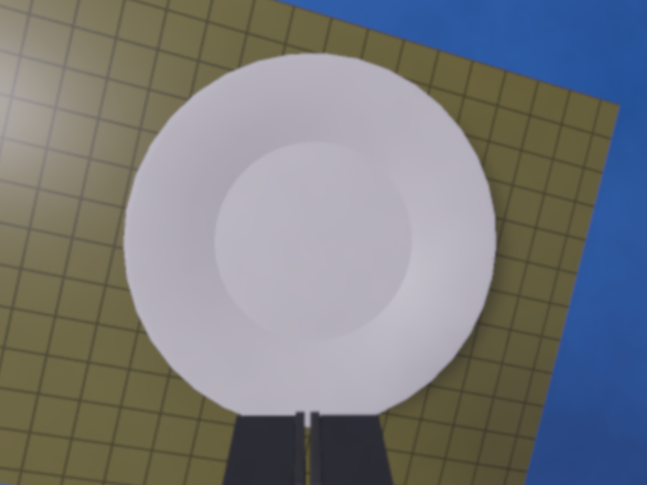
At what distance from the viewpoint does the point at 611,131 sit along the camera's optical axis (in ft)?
0.835

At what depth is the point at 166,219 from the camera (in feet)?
0.684

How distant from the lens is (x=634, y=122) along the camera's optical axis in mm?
258

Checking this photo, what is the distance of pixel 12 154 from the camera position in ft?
0.682

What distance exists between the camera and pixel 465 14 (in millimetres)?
238

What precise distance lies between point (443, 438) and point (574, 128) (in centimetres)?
18.7

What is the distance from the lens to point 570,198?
10.00 inches

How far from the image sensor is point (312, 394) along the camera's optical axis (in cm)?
22.6

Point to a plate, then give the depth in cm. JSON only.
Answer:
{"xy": [309, 237], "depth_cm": 22.9}

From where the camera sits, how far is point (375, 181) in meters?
0.232

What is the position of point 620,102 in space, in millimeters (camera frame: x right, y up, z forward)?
(167, 79, 256)

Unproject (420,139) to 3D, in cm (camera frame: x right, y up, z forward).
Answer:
(4.8, 5.1, 22.4)
